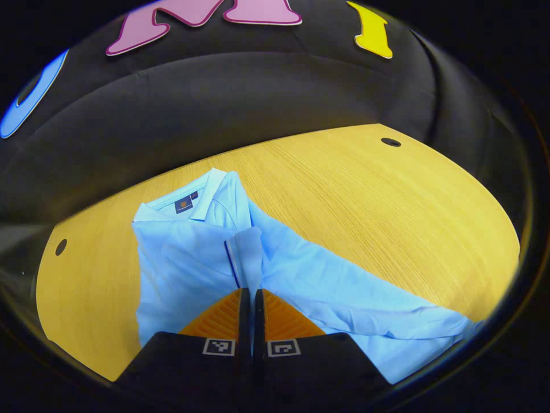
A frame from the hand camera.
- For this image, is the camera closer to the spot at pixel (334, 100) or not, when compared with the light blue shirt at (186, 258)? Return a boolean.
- False
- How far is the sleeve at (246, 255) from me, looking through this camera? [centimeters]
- Around 16.1 centimeters.
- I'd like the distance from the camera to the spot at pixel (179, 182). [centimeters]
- Around 29.6 centimeters.
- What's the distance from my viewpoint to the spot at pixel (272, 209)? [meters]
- Around 0.228 meters.
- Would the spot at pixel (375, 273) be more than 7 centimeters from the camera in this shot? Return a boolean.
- True
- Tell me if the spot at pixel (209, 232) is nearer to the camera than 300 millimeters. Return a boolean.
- True
